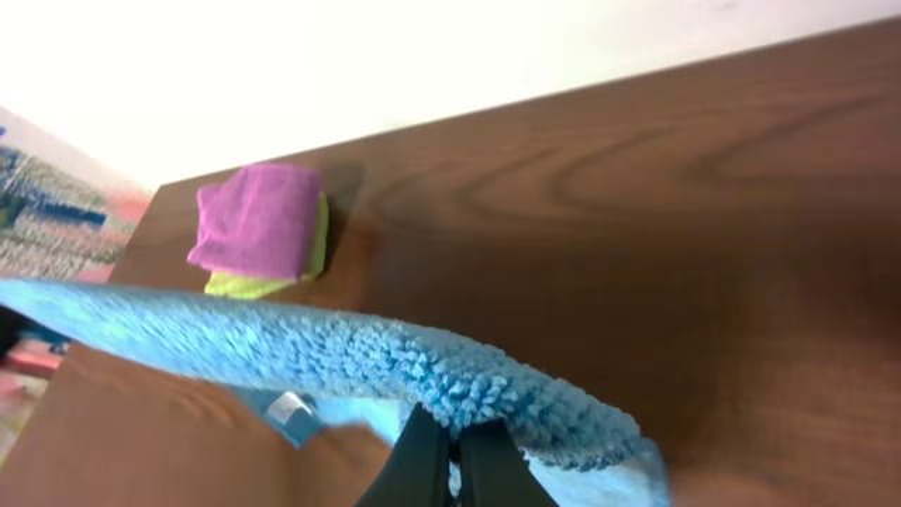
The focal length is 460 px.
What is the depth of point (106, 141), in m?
0.847
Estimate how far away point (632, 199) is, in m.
0.337
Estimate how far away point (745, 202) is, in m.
0.294
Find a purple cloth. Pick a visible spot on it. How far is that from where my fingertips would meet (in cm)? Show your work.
Where the fingertips would meet: pixel (445, 419), depth ~ 9.5 cm
Purple cloth: pixel (258, 209), depth ~ 48.4 cm
Ahead = object depth - fingertip depth = 48.4 - 9.5 = 38.9 cm
Right of the fingertips ~ -19.9 cm
Down from the fingertips ~ -8.0 cm
Distance = sqrt(ahead**2 + right**2 + down**2) = sqrt(38.9**2 + (-19.9)**2 + (-8.0)**2) = 44.4 cm
